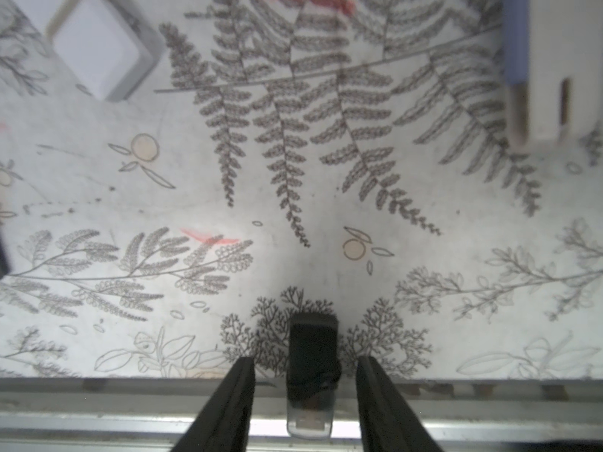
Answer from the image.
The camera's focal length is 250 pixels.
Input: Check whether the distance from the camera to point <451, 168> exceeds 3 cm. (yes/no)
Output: yes
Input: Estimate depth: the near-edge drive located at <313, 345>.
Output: 9.1 cm
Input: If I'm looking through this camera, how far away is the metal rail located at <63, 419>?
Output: 12.2 cm
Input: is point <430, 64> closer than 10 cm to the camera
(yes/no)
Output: yes
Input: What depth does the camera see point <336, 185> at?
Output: 8.0 cm
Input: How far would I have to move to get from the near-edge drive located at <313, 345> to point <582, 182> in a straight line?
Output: 9.7 cm
